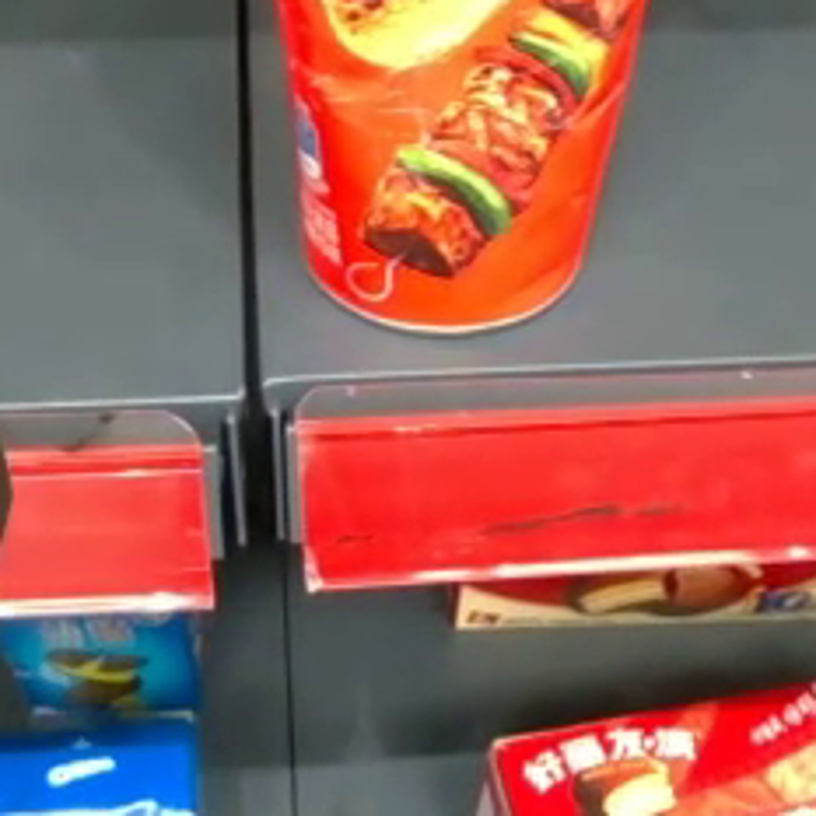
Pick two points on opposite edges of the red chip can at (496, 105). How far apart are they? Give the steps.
True size ≈ 6.1 cm
Edge pixels: (292, 105), (621, 105)
Size in the image = 621 − 292 = 329 px
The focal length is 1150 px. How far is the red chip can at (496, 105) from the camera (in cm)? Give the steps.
Depth = focal length × true size / size in the image = 1150 × 6.1 / 329 = 21.3 cm
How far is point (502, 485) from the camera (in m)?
0.238
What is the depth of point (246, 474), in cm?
24.6
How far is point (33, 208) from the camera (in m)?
0.268
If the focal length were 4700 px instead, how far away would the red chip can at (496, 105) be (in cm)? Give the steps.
Depth = focal length × true size / size in the image = 4700 × 6.1 / 329 = 87.1 cm
